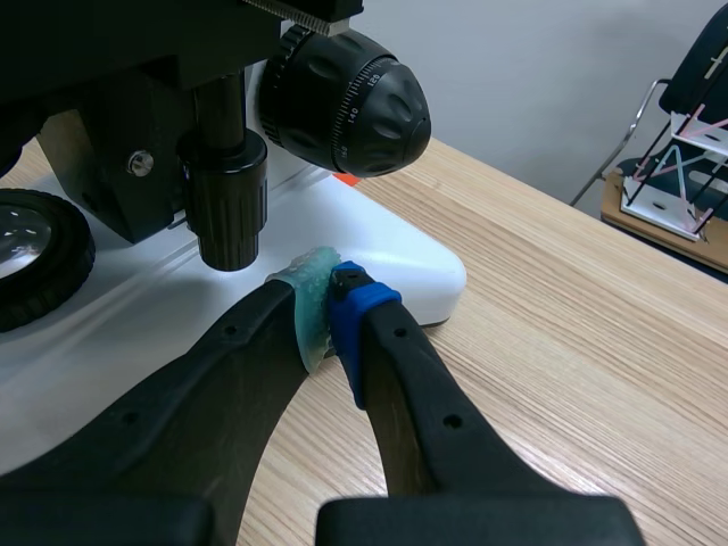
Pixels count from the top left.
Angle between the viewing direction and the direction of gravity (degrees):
44
